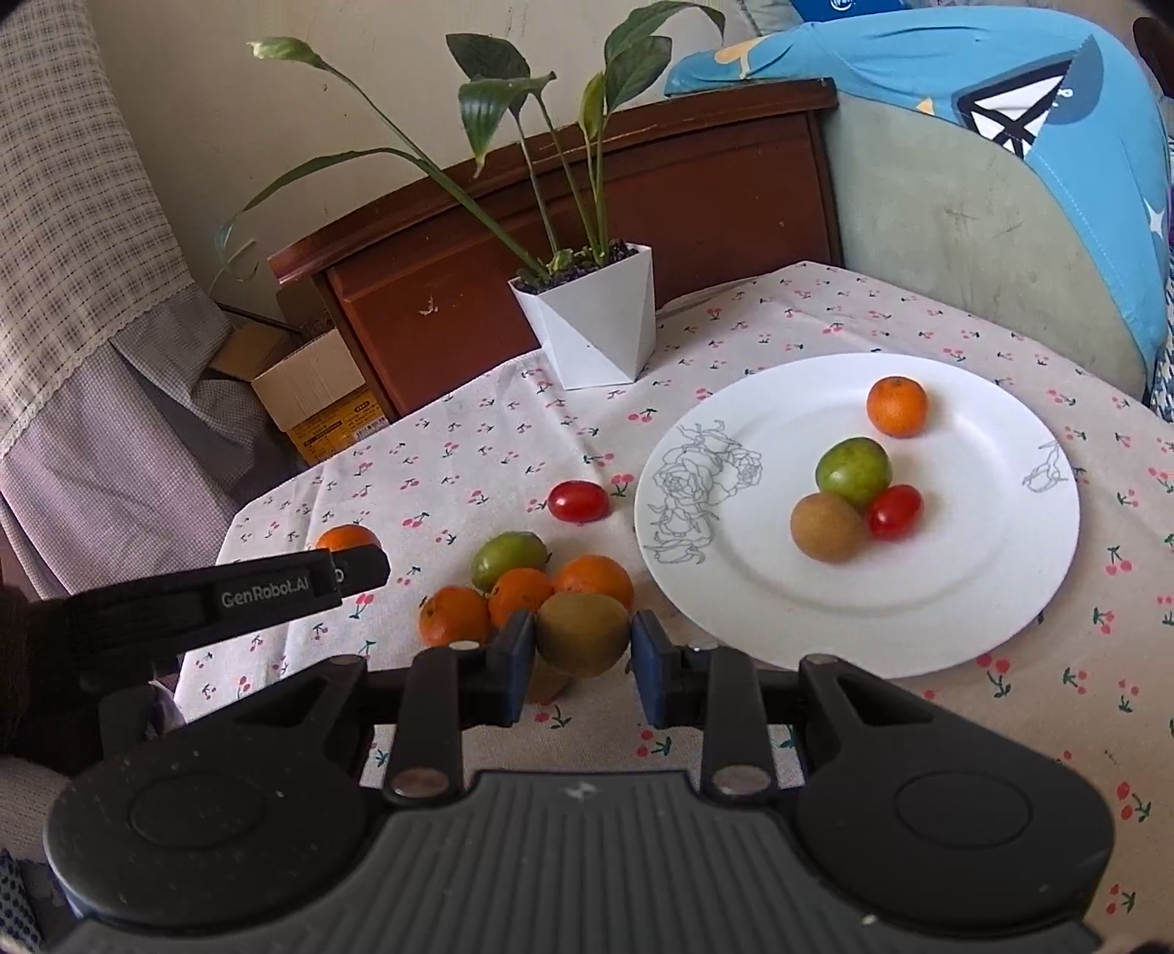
How much is the width of the cherry tomato (centimetres)? Digits only.
2.2
Give the depth of the blue-covered chair relative to the camera. Give it in centimetres. Digits only.
25.2
Find the depth of the brown kiwi. Give it in centimetres. Digits only.
13.3
which is deeper the white plate or the cherry tomato
cherry tomato
Report the depth value at the green fruit. Give it in centimetres. Digits only.
23.5
I'm wondering how far the green fruit @ (508,558) is from the cherry tomato @ (578,501). Give it in centimetres. Digits only.
4.9
